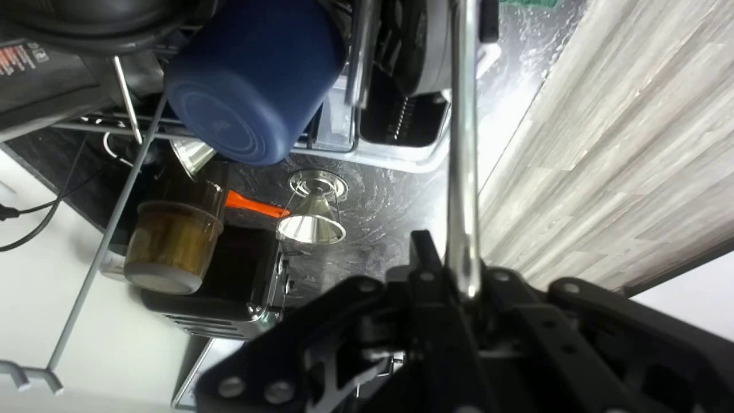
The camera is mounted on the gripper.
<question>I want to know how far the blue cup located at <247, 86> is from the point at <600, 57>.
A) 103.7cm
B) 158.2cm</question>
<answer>B) 158.2cm</answer>
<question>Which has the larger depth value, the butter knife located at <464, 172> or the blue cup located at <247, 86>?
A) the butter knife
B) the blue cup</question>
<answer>B) the blue cup</answer>
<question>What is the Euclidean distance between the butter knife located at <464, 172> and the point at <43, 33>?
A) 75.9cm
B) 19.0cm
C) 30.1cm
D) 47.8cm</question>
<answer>B) 19.0cm</answer>
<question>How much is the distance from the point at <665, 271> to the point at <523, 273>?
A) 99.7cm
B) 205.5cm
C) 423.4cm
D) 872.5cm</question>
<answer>A) 99.7cm</answer>
